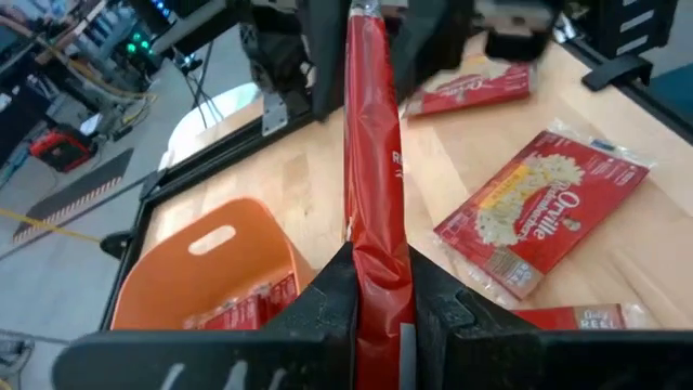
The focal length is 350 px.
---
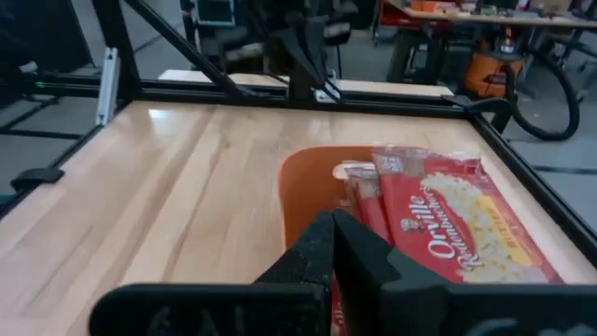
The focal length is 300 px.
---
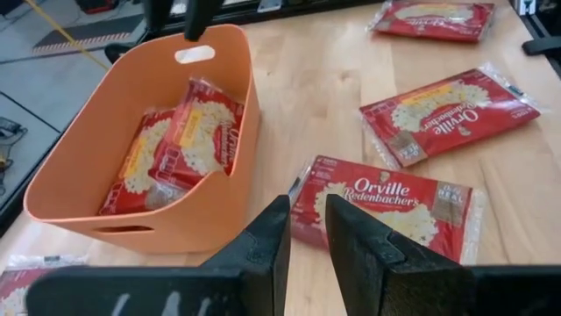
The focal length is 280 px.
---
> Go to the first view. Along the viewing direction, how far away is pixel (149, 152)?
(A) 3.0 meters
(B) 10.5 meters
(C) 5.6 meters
A
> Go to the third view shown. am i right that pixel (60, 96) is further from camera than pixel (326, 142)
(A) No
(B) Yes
B
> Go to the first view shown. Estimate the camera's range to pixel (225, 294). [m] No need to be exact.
0.4 meters
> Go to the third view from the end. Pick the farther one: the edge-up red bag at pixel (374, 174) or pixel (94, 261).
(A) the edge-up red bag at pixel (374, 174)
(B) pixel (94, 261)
B
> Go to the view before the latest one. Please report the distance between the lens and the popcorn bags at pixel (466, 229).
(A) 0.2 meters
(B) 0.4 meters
A
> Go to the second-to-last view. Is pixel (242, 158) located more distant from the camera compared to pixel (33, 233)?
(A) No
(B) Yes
B
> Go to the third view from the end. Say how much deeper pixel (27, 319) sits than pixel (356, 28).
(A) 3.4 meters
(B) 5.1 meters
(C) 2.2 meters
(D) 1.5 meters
C
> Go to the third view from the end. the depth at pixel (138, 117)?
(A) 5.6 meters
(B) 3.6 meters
B
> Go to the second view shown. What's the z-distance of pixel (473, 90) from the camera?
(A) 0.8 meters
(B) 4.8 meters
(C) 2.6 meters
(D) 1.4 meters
C
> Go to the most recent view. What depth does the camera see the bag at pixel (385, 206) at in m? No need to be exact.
0.3 meters
